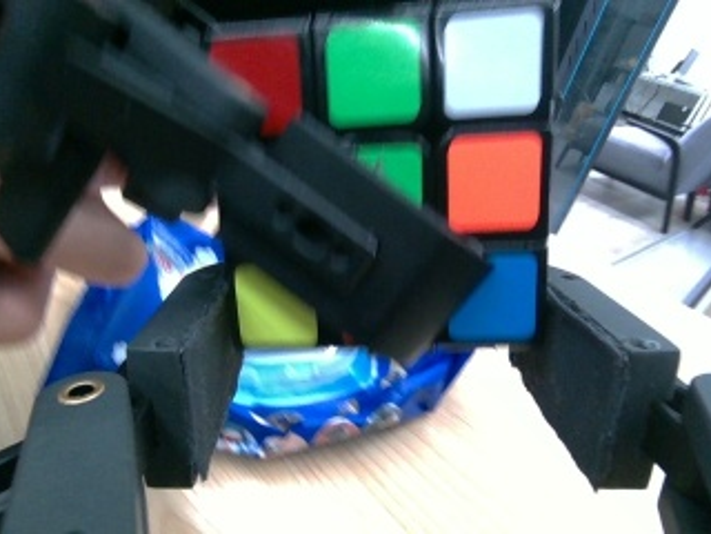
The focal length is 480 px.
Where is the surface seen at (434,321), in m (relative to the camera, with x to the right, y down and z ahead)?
(0.011, 0.007, 0.065)

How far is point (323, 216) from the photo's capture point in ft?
0.19

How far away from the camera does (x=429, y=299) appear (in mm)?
63

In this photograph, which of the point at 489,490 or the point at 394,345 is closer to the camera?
the point at 394,345

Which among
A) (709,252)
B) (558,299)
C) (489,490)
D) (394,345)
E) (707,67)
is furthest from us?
(707,67)

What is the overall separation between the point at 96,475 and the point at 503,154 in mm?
78

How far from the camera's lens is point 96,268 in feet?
0.36

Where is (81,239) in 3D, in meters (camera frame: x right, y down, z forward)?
(-0.059, -0.006, 0.100)

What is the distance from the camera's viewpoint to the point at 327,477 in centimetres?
20.7

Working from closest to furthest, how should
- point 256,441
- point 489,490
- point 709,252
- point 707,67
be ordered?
point 256,441 → point 489,490 → point 709,252 → point 707,67

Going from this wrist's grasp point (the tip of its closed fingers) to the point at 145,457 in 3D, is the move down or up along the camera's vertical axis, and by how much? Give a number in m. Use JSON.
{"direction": "down", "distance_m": 0.023}

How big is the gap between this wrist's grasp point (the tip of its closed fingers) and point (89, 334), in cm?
14.0

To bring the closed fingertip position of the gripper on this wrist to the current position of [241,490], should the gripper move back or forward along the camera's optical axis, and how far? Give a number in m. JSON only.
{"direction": "forward", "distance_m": 0.079}

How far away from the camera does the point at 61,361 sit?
18.5 cm

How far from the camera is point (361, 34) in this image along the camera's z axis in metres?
0.08

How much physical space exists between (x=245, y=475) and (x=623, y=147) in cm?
328.5

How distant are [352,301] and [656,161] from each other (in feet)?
11.16

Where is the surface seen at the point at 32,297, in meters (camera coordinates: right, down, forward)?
(-0.075, 0.007, 0.108)

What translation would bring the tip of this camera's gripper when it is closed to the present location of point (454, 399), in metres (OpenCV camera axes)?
(0.050, 0.065, 0.156)

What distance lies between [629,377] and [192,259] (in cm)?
23.2

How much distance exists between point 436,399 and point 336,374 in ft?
0.18

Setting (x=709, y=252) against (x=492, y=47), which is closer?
(x=492, y=47)

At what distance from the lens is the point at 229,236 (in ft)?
0.25

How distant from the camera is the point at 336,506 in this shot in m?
0.20

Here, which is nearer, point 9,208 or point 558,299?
point 9,208

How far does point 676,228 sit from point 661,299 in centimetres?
324.7

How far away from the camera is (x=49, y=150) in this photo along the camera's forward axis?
0.06 metres
